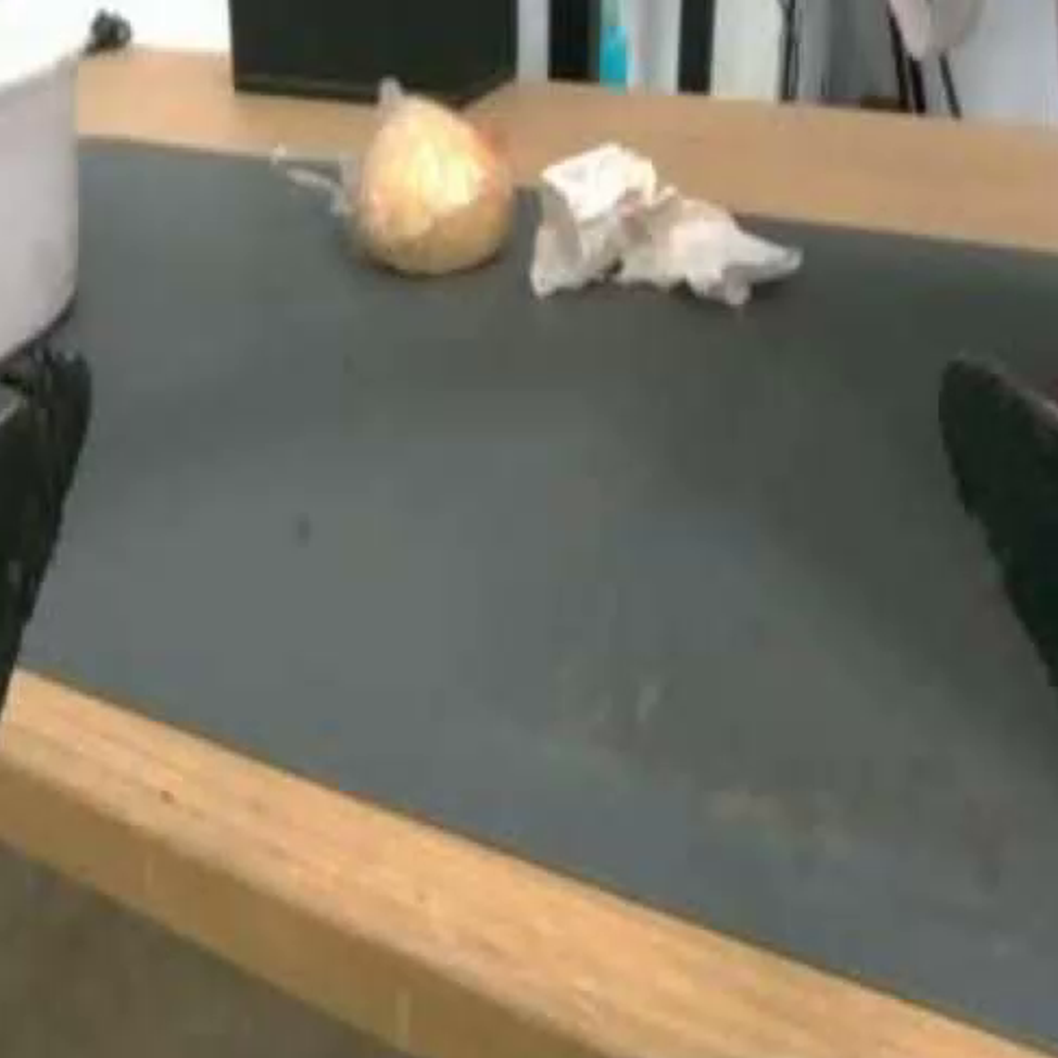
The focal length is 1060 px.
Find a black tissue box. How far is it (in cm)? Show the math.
Location: (337, 14)
Edge pixels: (228, 9), (515, 12)
Span in pixels = sqrt((515 - 228)^2 + (12 - 9)^2) = 287 px
Physical span: about 22.7 cm
Distance from the camera = focal length * physical span / span in pixels = 1060 * 22.7 / 287 = 83.8 cm
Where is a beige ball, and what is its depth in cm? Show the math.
Location: (433, 209)
Edge pixels: (359, 167), (512, 218)
Span in pixels = sqrt((512 - 359)^2 + (218 - 167)^2) = 161 px
Physical span: about 7.6 cm
Distance from the camera = focal length * physical span / span in pixels = 1060 * 7.6 / 161 = 50.0 cm
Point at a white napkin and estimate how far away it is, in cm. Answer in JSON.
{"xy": [620, 224], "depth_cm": 47.7}
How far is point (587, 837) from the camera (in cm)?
24.3
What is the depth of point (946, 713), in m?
0.271
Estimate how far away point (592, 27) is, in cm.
99.6
